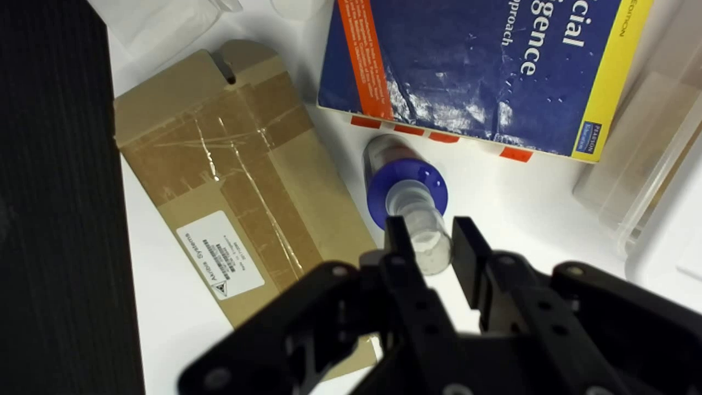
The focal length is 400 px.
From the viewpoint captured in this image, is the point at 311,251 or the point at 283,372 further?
the point at 311,251

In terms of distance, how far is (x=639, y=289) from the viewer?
11.2 centimetres

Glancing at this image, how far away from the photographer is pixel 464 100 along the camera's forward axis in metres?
0.33

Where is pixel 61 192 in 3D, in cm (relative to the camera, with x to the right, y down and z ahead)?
(-82.5, -1.8, 113.3)

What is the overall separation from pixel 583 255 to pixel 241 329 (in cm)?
40.6

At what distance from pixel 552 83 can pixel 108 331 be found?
1410 millimetres

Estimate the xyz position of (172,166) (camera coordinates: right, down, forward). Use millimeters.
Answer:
(-143, -25, 316)

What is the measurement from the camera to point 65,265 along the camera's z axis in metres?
1.19

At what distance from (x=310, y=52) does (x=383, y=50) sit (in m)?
0.07

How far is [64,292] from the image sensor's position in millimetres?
1218

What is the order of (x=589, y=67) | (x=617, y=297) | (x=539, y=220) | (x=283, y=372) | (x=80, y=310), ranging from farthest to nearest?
(x=80, y=310) → (x=539, y=220) → (x=589, y=67) → (x=617, y=297) → (x=283, y=372)

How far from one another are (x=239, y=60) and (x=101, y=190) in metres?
1.04

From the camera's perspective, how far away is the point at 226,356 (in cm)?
8.7

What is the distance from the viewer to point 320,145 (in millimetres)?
316

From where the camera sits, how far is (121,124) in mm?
317

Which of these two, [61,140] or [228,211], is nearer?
[228,211]

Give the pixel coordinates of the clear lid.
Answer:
[433, 253]

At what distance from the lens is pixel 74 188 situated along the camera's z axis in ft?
3.71
